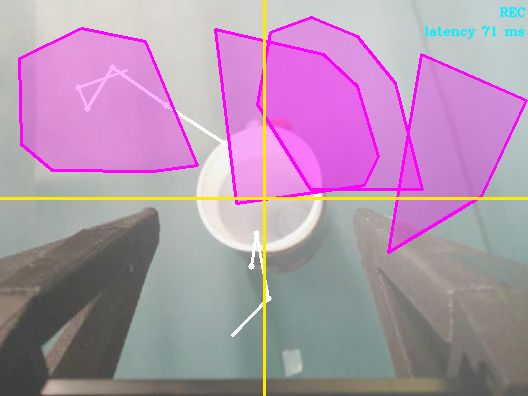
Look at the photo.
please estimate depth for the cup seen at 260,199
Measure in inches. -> 14.5
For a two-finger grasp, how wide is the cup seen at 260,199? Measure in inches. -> 3.0
